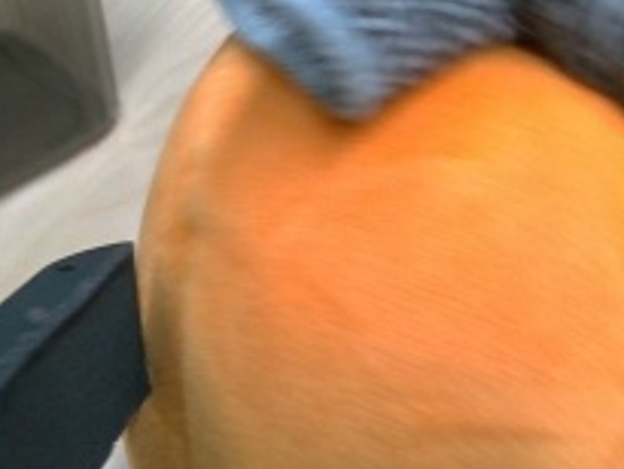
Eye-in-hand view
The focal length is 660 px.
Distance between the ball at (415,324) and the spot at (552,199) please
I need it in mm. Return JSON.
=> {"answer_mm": 25}
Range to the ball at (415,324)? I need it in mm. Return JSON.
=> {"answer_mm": 78}
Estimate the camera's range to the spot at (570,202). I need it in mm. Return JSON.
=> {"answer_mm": 85}
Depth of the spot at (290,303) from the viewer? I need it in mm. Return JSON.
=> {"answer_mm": 82}
